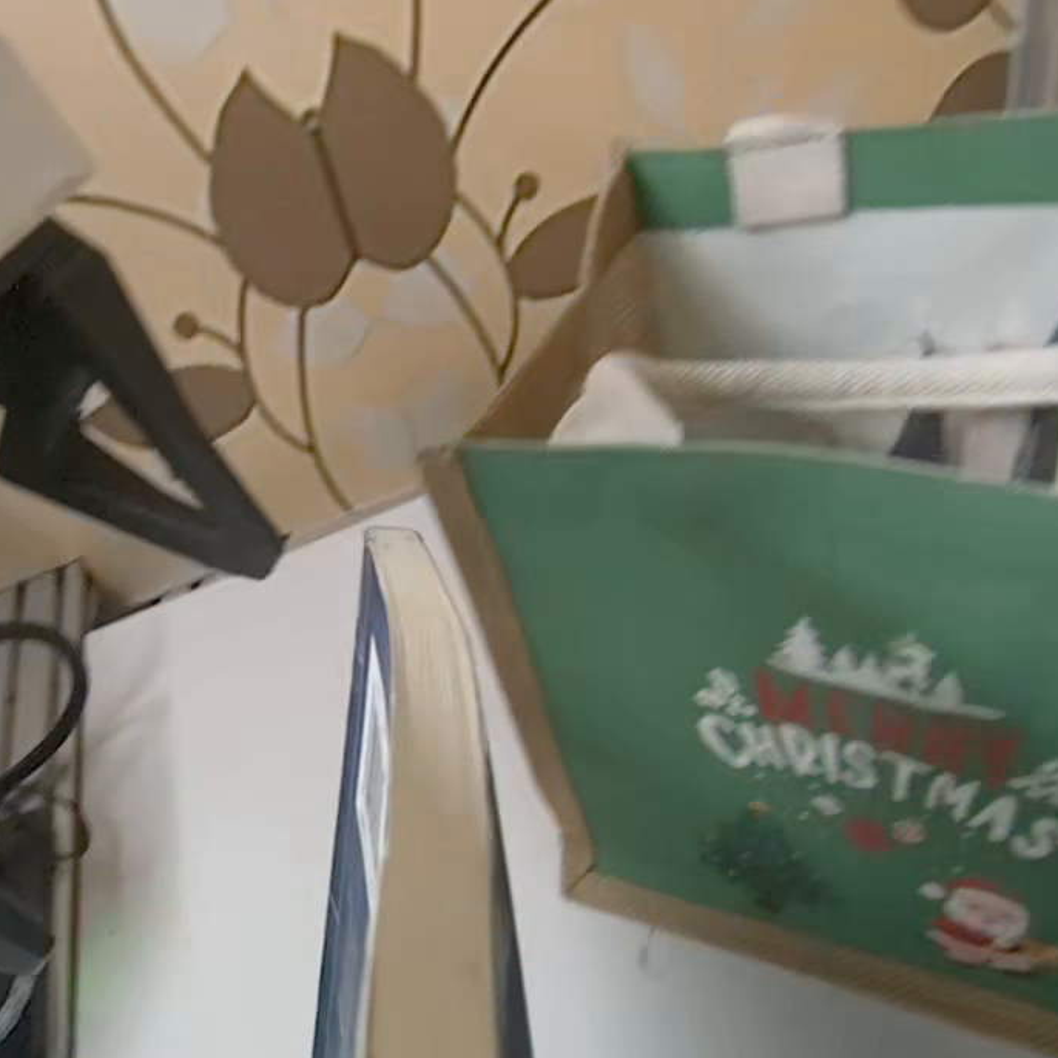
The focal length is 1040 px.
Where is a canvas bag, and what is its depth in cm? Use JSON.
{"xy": [1052, 762], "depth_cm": 29.1}
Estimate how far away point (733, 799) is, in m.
0.376
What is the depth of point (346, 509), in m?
0.792
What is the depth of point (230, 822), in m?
0.553
